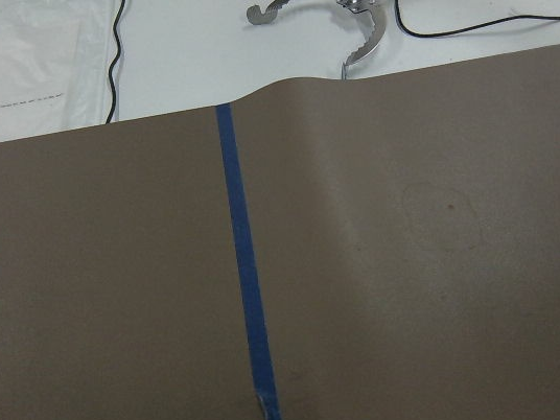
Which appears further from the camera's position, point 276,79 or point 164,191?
point 276,79

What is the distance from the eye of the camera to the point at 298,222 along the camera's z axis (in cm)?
28.0

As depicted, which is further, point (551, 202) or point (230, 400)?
point (551, 202)

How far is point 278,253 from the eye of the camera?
0.883 ft

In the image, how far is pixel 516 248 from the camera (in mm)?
259

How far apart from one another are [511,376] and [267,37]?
439mm

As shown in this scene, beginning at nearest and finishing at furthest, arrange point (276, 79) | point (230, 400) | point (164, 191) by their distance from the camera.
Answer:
point (230, 400) < point (164, 191) < point (276, 79)

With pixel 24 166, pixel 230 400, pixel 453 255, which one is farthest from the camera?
pixel 24 166

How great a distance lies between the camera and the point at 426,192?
0.931 feet

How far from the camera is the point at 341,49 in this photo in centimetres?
52.5

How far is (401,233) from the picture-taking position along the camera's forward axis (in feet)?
0.885

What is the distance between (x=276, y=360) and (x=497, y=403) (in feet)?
0.338

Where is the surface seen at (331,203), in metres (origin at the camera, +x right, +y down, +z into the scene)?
(0.030, -0.004, 0.285)

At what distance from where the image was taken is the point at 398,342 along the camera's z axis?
236mm

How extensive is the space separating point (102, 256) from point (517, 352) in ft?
0.733

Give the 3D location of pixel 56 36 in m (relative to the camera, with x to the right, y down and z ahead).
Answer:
(-0.261, -0.203, 0.575)

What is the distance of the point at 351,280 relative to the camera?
256 mm

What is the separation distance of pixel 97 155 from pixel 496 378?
0.879ft

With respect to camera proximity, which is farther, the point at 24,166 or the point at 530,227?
the point at 24,166

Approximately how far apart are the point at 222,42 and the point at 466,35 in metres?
0.268

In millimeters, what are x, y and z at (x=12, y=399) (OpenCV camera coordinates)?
(-131, 93, 236)

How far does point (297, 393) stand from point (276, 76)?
1.191ft

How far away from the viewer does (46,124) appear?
494 mm
